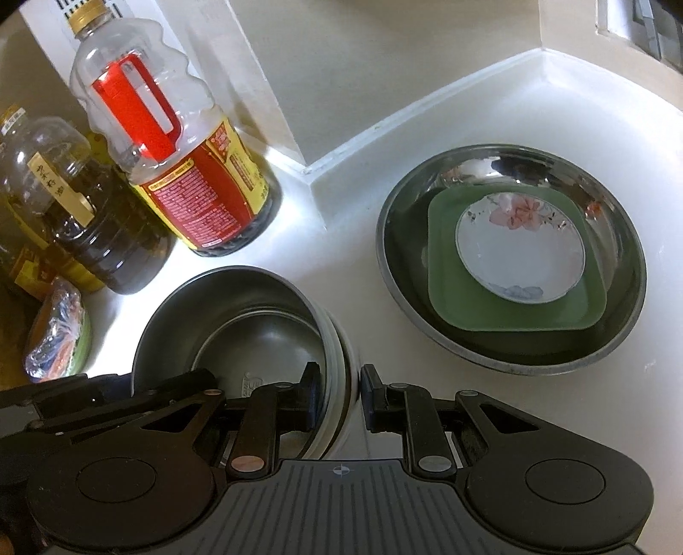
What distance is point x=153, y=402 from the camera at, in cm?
Looks like 11.6 centimetres.
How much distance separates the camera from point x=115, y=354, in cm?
The camera is 30.5 centimetres from point x=115, y=354.
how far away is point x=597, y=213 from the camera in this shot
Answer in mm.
190 millimetres from the camera.
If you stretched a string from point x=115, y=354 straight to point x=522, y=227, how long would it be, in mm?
roughly 441 millimetres
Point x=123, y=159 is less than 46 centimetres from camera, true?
Yes
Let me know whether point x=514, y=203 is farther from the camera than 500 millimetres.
No
